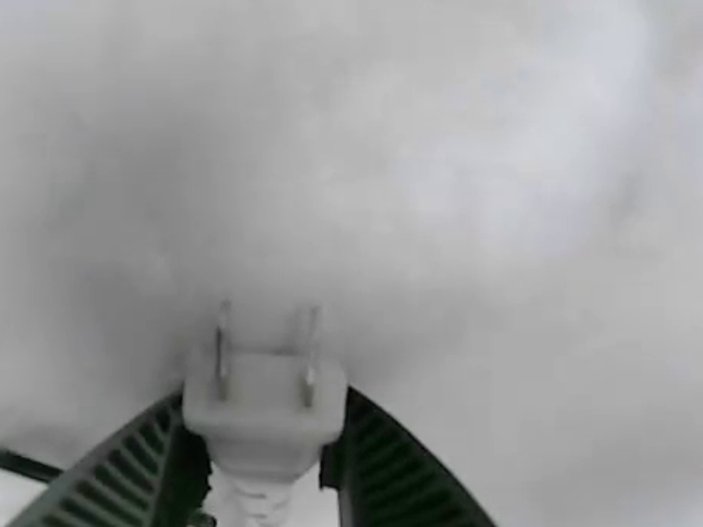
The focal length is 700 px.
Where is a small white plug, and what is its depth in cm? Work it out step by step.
Location: (264, 409)
Edges: (185, 416), (343, 424)
Size in the image = sqrt((343 - 185)^2 + (424 - 416)^2) = 158 px
Real size: about 2.4 cm
Depth = focal length * real size / size in the image = 700 * 2.4 / 158 = 10.6 cm
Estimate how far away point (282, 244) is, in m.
0.09
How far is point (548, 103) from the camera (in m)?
0.08
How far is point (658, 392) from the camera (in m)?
0.14
